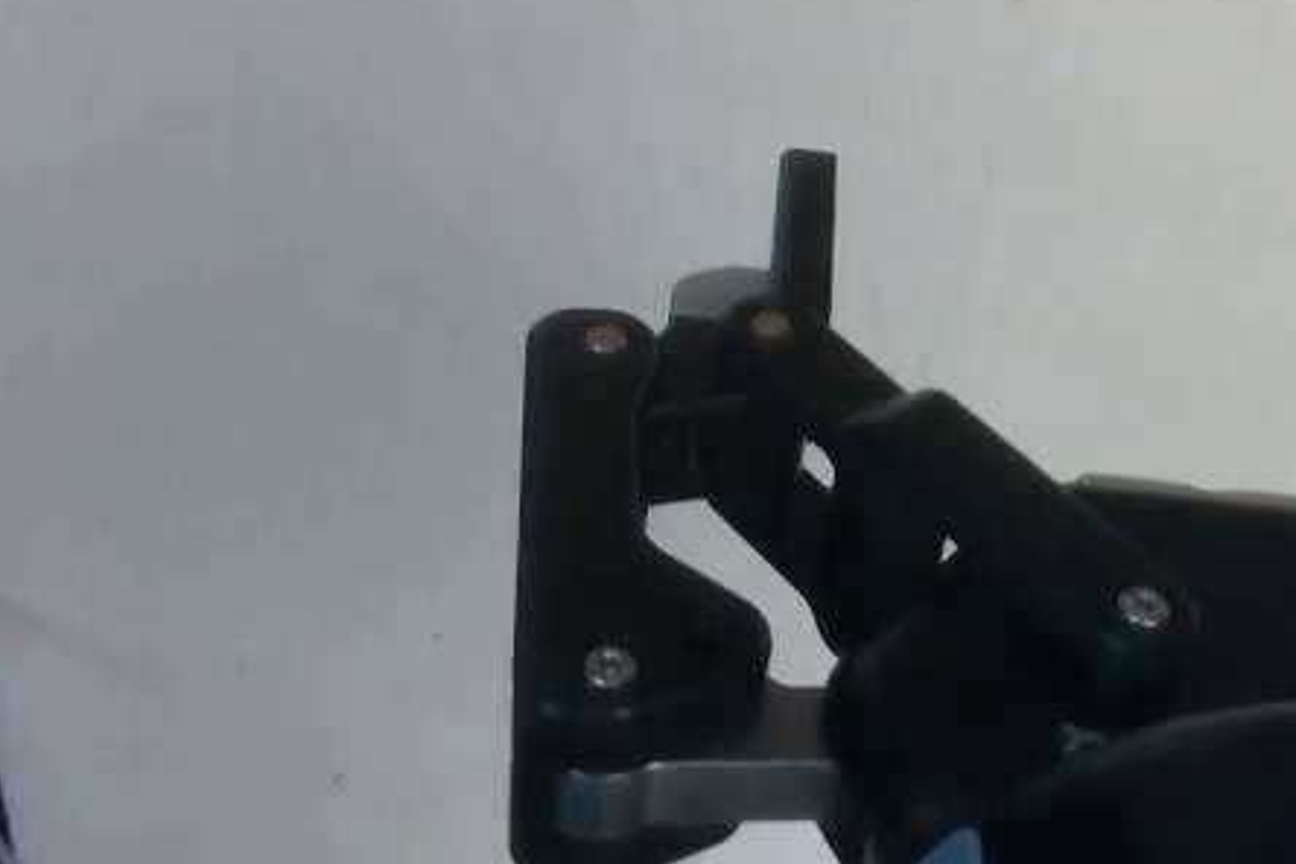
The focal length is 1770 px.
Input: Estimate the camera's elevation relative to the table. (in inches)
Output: The camera is at 18 in.
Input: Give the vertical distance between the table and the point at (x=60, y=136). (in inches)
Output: It's 0 in up.
